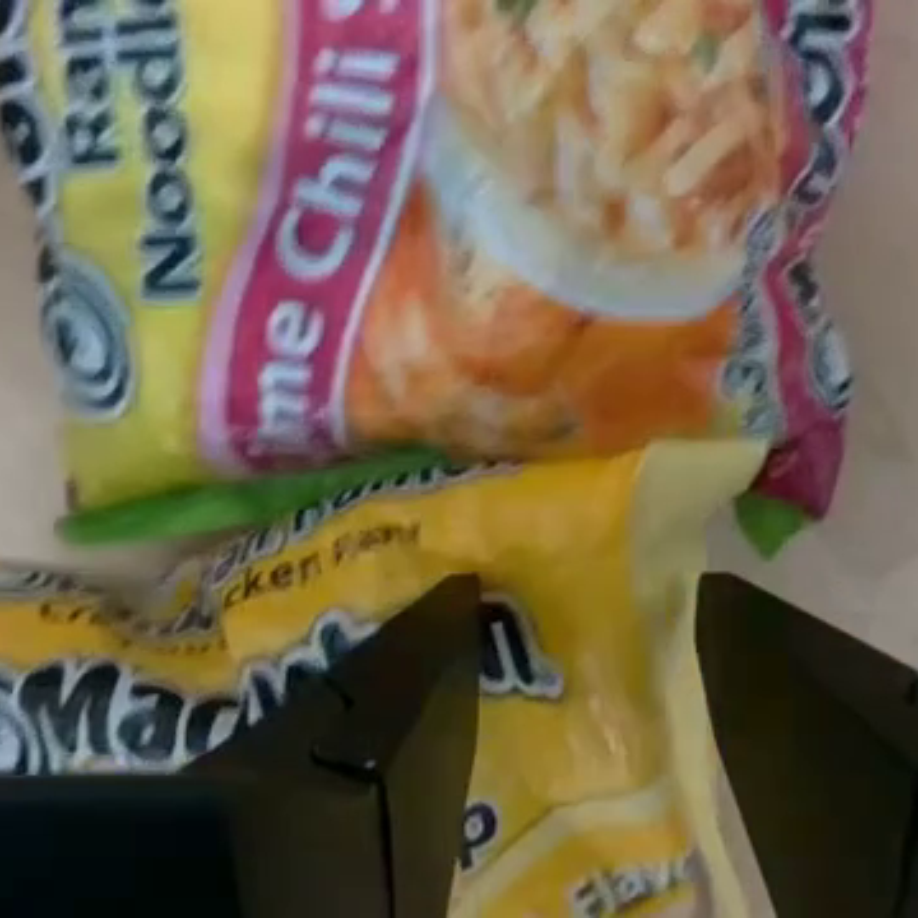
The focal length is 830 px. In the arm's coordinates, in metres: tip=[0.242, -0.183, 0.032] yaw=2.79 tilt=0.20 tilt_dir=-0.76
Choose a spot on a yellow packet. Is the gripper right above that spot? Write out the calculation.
Yellow packet: pixel (29, 674)
Going straight down, the gripper lands at: (585, 603)
Gap right in the picture ≈ -0.077 m
Gap up in the picture ≈ -0.012 m
Picture right, in the arm's axes = (cos(yaw), sin(yaw)) = (cos(2.79), sin(2.79)) = (-0.939, 0.344)
Picture up, in the arm's axes = (-sin(yaw), cos(yaw)) = (-0.344, -0.939)
Move = gap right · picture right + gap up · picture up = -0.077 · (-0.939, 0.344) + (-0.012) · (-0.344, -0.939) = (0.076, -0.015) m
Goal = tip + move = (0.242, -0.183) + (0.076, -0.015) = (0.318, -0.198) m
Length of the move = √(0.076² + (-0.015)²) = 0.077 m
Lined up (within 0.02 m)? 0.077 ≥ 0.02, so no
